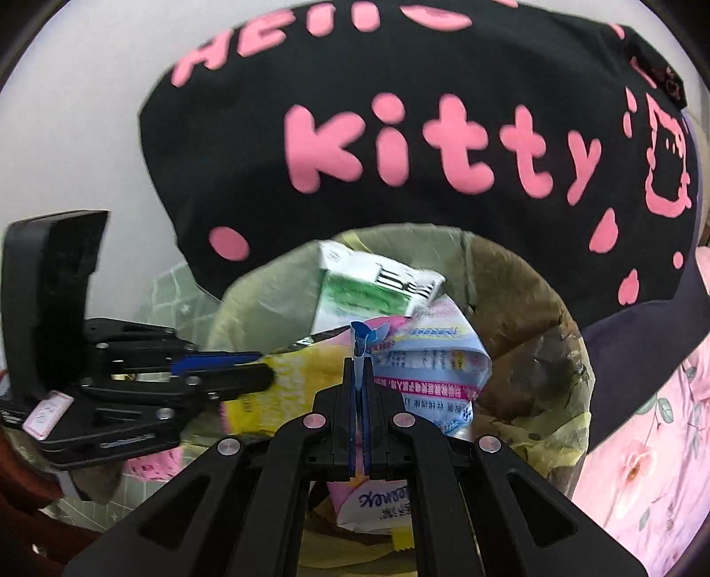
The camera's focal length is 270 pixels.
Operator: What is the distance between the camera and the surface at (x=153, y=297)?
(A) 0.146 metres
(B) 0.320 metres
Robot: (B)
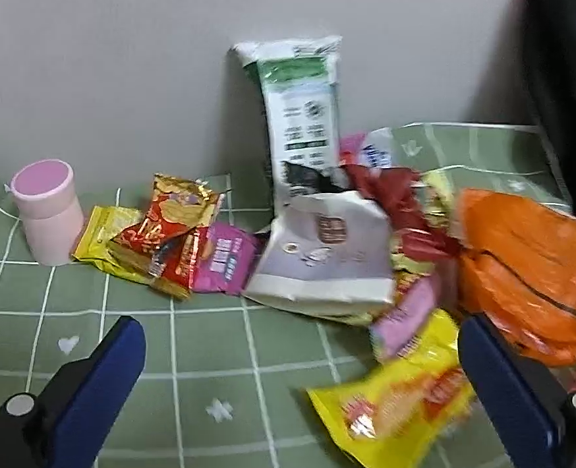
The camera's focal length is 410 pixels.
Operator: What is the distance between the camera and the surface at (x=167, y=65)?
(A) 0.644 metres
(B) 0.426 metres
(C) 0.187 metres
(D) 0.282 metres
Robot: (D)
